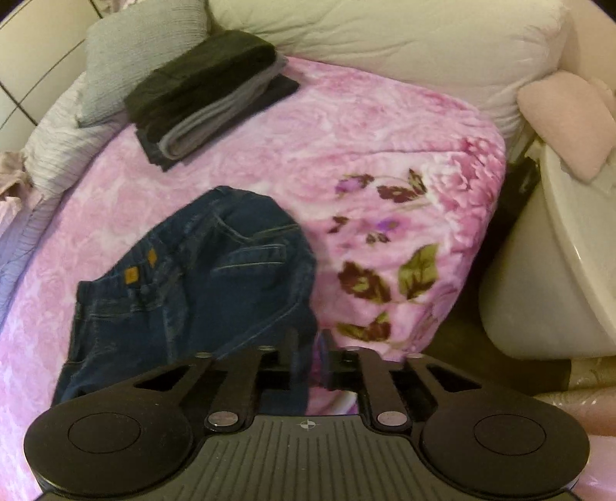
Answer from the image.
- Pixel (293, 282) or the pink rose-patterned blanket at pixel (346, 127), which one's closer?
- Pixel (293, 282).
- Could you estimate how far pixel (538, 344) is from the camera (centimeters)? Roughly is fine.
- Around 44 cm.
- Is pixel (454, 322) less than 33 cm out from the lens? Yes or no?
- No.
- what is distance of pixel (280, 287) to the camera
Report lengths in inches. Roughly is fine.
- Around 12 in.
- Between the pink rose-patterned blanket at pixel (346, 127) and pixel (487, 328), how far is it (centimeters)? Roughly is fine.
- Around 62 cm.
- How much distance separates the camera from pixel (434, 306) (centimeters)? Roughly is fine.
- Around 33 cm.
